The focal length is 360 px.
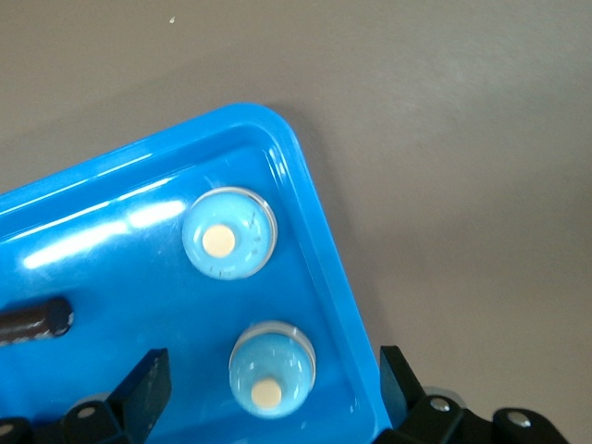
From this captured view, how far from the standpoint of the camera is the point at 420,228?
0.254m

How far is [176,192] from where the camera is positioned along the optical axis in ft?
0.845

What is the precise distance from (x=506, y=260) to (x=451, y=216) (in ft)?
0.167

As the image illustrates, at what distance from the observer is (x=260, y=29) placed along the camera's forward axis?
0.241 m

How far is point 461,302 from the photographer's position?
26.0cm

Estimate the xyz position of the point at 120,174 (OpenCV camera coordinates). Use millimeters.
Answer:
(-116, -32, 232)

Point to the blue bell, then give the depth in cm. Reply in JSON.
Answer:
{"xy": [274, 369], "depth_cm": 23.7}

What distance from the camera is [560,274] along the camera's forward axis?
9.98 inches

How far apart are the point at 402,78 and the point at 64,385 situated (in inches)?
13.74

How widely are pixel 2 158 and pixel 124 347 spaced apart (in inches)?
6.61

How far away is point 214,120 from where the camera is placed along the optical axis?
219 millimetres

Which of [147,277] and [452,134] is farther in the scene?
[147,277]

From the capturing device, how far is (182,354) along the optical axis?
10.86 inches

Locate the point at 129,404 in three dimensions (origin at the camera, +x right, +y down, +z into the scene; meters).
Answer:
(-0.055, 0.059, 0.114)

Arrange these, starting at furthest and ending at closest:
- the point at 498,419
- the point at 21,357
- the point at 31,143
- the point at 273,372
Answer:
the point at 21,357 > the point at 31,143 > the point at 273,372 > the point at 498,419

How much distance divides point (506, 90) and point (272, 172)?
0.167 meters

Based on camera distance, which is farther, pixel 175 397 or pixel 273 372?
pixel 175 397

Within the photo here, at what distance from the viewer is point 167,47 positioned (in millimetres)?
246
